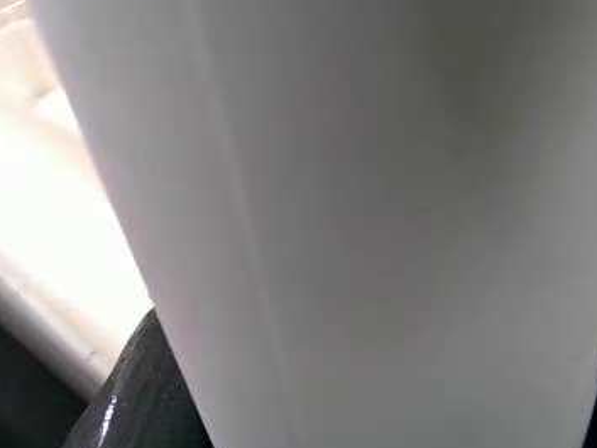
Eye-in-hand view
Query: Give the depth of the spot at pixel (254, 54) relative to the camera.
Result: 5.0 centimetres from the camera.
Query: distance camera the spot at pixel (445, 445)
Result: Estimated at 5.5 centimetres.
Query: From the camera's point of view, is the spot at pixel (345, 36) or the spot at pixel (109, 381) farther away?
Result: The spot at pixel (109, 381) is the farther one.
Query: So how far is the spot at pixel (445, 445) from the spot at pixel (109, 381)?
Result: ~3.3 centimetres
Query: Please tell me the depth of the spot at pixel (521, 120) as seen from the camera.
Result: Approximately 5.1 centimetres.
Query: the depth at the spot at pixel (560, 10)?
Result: The spot at pixel (560, 10) sits about 4.7 centimetres away.
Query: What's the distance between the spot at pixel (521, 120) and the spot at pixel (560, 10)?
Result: Somewhere around 0.8 centimetres.
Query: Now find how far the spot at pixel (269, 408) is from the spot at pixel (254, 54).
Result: Roughly 2.8 centimetres.
